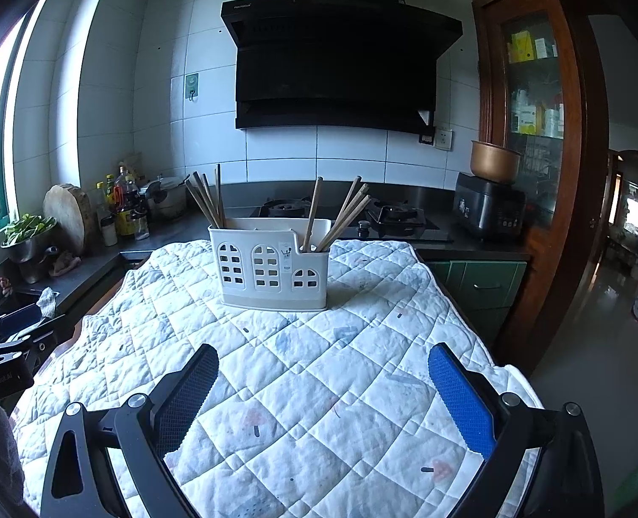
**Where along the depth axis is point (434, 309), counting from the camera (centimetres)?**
43.3 cm

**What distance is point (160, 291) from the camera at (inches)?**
18.7 in

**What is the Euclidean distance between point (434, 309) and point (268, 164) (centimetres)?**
100.6 cm

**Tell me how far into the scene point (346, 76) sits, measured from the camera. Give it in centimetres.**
91.1 cm

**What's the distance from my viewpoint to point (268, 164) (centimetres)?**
115.7 cm

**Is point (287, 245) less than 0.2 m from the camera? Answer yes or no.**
no

